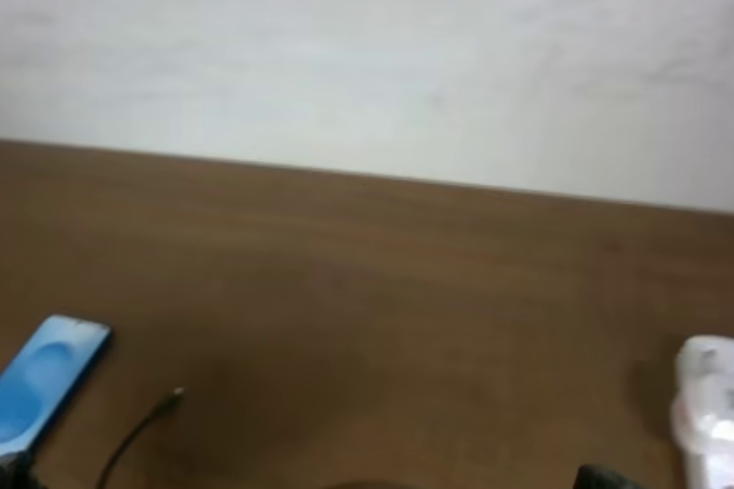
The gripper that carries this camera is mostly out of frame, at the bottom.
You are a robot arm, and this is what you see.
The sideways correction needed to align the end effector with the phone is 9.6 inches left.
Along the gripper's pointing direction, the phone lies ahead of the fingertips by 11.7 inches.
